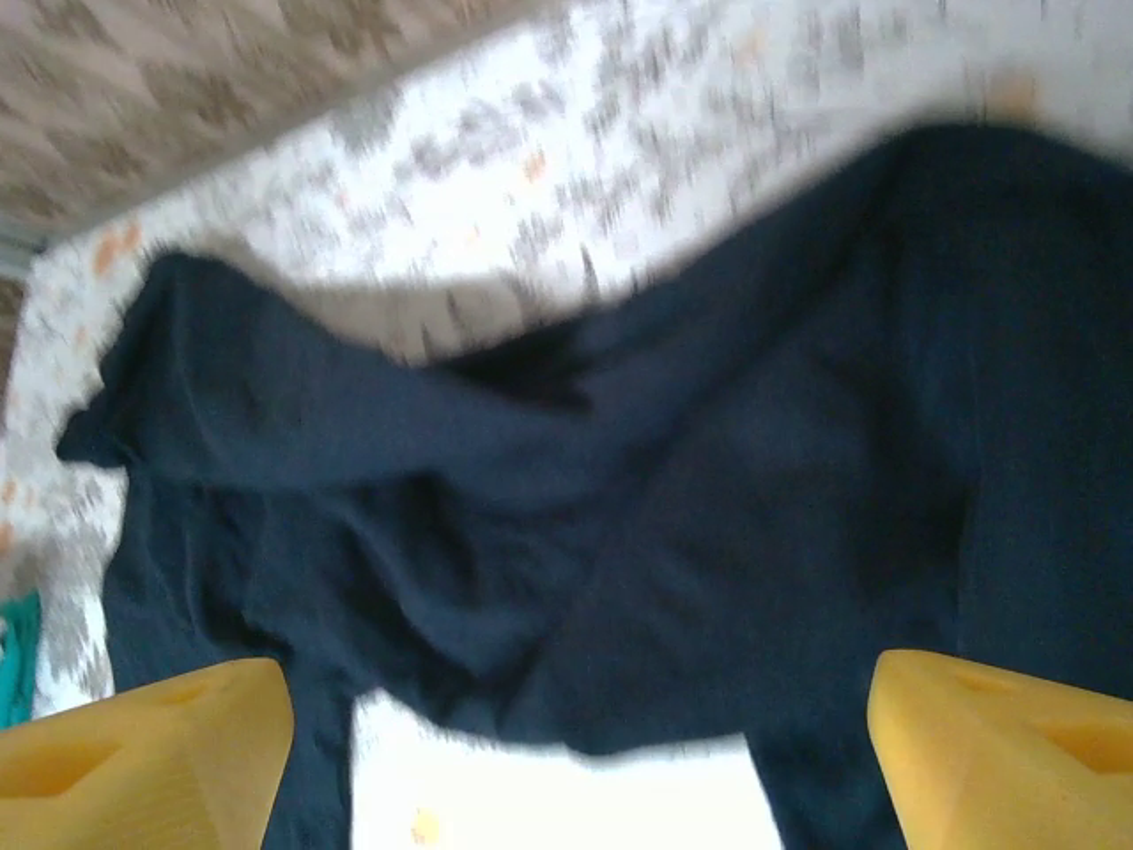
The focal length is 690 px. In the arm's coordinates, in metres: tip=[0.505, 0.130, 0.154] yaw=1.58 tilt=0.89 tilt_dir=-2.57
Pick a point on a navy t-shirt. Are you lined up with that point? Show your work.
Navy t-shirt: pixel (709, 498)
Where the gripper would land if lowered vertically: (789, 653)
Offset right in the picture ≈ -0.017 m
Offset up in the picture ≈ 0.040 m
Picture right, in the arm's axes = (cos(yaw), sin(yaw)) = (cos(1.58), sin(1.58)) = (-0.009, 1.000)
Picture up, in the arm's axes = (-sin(yaw), cos(yaw)) = (-1.000, -0.009)
Move = offset right × picture right + offset up × picture up = -0.017 × (-0.009, 1.000) + 0.040 × (-1.000, -0.009) = (-0.040, -0.017) m
Goal = tip + move = (0.505, 0.130) + (-0.040, -0.017) = (0.465, 0.113) m
Length of the move = √((-0.040)² + (-0.017)²) = 0.043 m
Lined up (within 0.02 m)? 0.043 ≥ 0.02, so no
